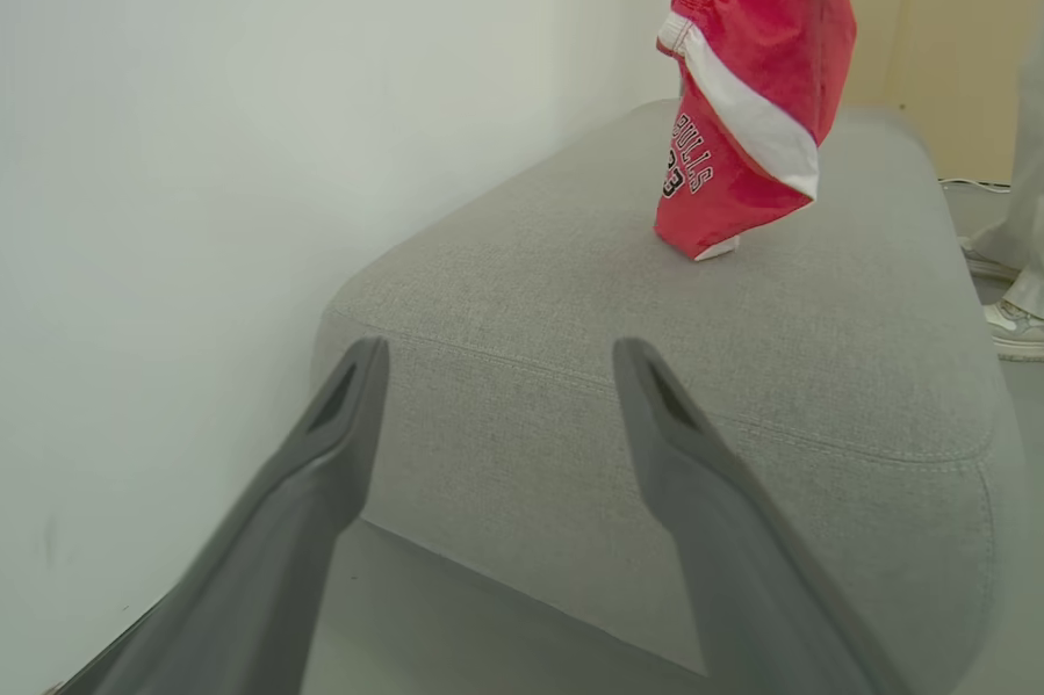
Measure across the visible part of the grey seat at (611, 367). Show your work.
Actual size ≈ 47.9 cm
Edges: (320, 330), (1014, 420)
Size in pixels = √((1014 − 320)² + (420 − 330)²) = 700 px
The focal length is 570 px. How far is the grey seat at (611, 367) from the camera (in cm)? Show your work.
Depth = focal length × actual size / size in pixels = 570 × 47.9 / 700 = 39.0 cm
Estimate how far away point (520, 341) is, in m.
0.40
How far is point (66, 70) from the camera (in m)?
0.37
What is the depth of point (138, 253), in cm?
44.9
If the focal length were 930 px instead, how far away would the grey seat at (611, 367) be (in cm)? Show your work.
Depth = focal length × actual size / size in pixels = 930 × 47.9 / 700 = 63.6 cm
